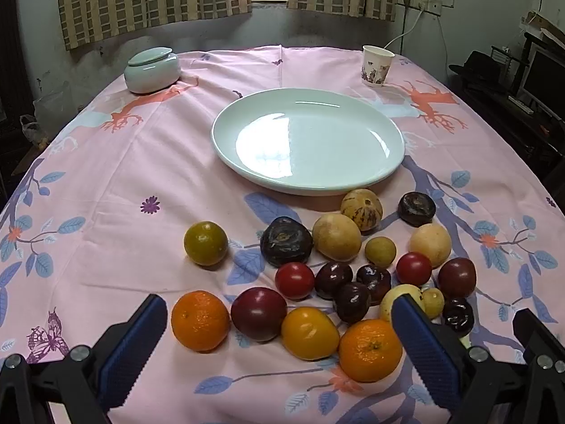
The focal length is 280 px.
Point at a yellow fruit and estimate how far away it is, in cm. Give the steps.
Position in the image: (336, 234)
Opposite edges: (316, 221), (358, 253)
Size in pixels = √((358 − 316)² + (253 − 221)²) = 53 px
Actual size ≈ 4.6 cm
Distance = focal length × actual size / size in pixels = 280 × 4.6 / 53 = 24.3 cm
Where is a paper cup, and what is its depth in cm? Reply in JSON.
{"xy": [376, 60], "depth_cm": 48.9}
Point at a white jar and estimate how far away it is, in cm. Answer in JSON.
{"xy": [152, 70], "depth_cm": 49.9}
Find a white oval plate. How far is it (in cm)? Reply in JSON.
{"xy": [294, 141], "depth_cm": 37.0}
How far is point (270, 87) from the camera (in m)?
0.521
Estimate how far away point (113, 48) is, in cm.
99.0
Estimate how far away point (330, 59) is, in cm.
65.0
